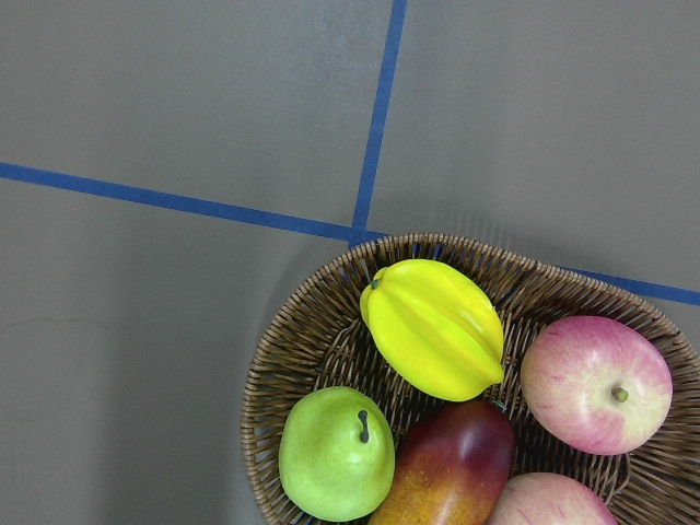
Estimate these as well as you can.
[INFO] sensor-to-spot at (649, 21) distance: 15 inches
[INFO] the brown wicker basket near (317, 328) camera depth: 13 inches
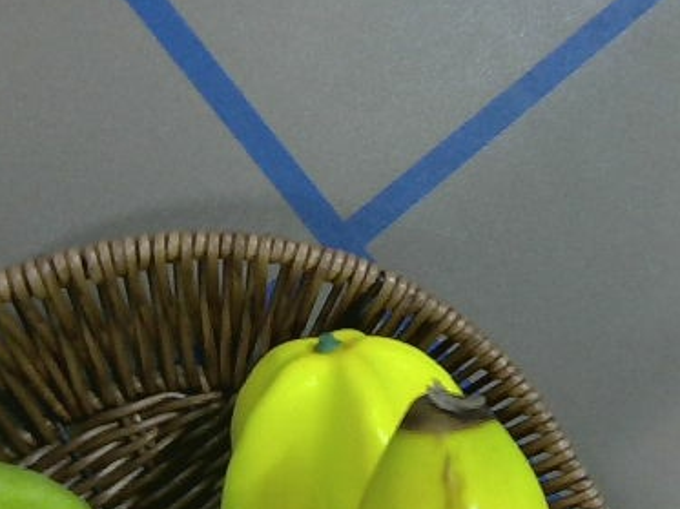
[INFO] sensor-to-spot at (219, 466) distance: 10 inches
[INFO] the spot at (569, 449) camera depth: 9 inches
